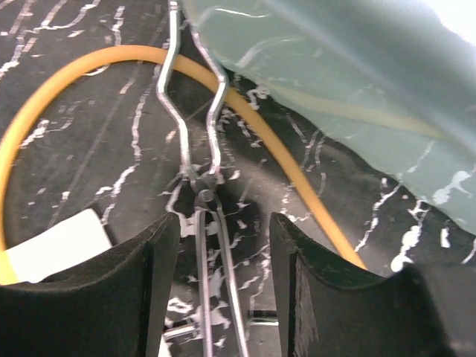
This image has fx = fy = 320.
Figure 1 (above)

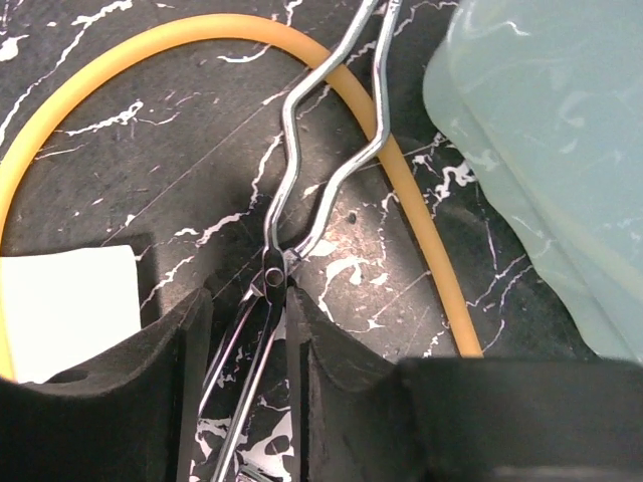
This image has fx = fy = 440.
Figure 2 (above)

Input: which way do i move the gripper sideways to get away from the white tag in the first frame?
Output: right
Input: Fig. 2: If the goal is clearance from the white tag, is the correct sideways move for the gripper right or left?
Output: right
